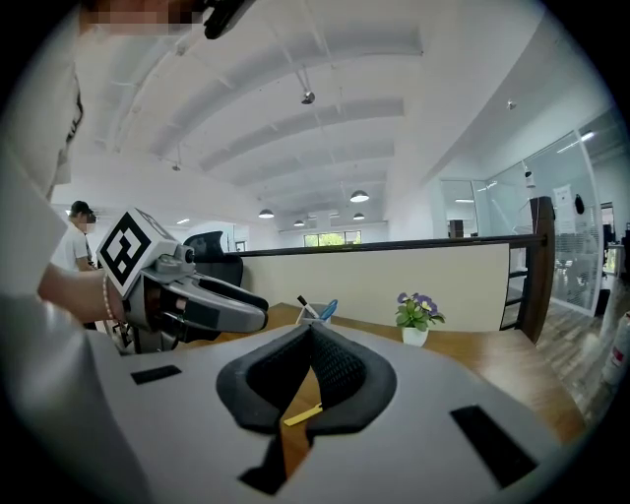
[request] Find the distance between point x=280, y=167 and the camera.
(a) 13.6 ft
(b) 5.7 ft
(c) 8.8 ft
[reply] a
[request] How far do you reckon point x=290, y=207 is from point x=371, y=185?
(a) 23.4 ft
(b) 11.0 ft
(c) 5.2 ft
(d) 2.4 ft
[reply] b
[request] Find the distance between point x=271, y=171 and point x=291, y=187.
(a) 3.5 ft
(b) 6.9 ft
[reply] a
[request] What's the distance between point x=249, y=225 and point x=388, y=314?
(a) 29.5 ft
(b) 19.8 ft
(c) 13.3 ft
(d) 9.0 ft
[reply] b
[request] In terms of distance to the camera, which is greater: point x=388, y=314 or point x=291, y=187?
(a) point x=388, y=314
(b) point x=291, y=187
[reply] b
